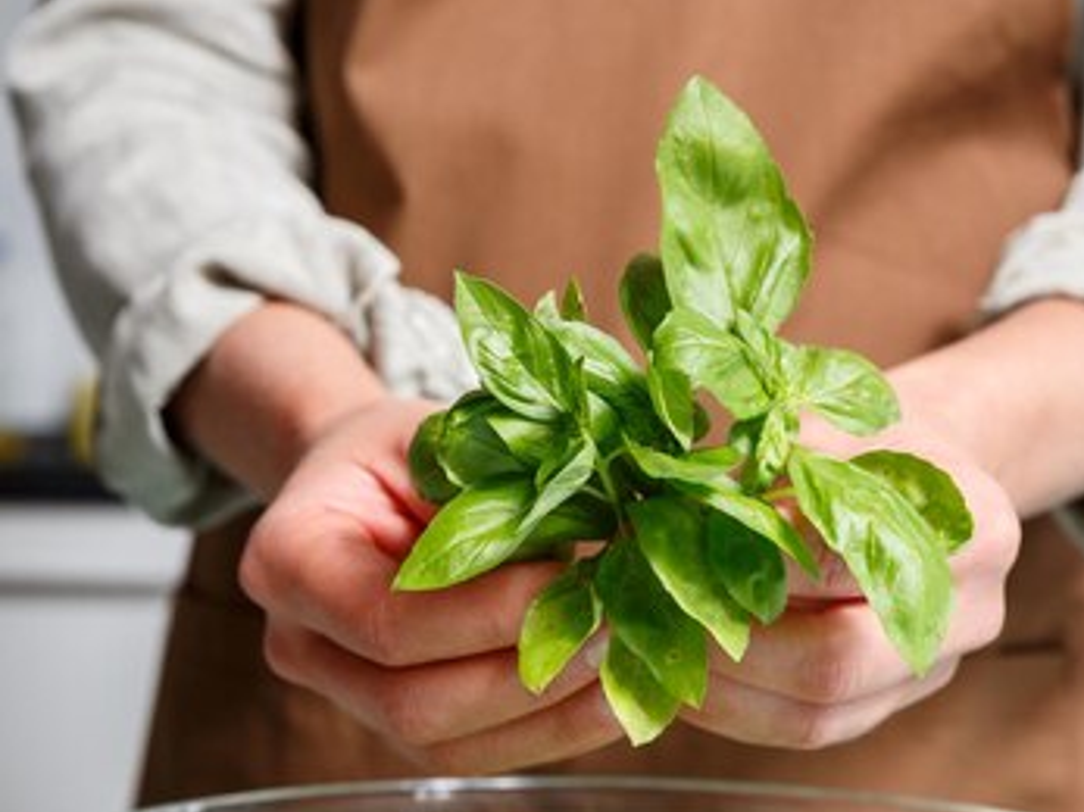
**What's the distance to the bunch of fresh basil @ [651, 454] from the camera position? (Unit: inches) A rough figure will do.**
31 in

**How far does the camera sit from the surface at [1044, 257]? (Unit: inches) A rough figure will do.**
44 in

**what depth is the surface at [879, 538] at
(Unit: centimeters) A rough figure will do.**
79 cm

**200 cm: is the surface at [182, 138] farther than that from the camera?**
No

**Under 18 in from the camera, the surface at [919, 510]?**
No

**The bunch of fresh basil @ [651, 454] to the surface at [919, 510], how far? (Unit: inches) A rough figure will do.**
3 in

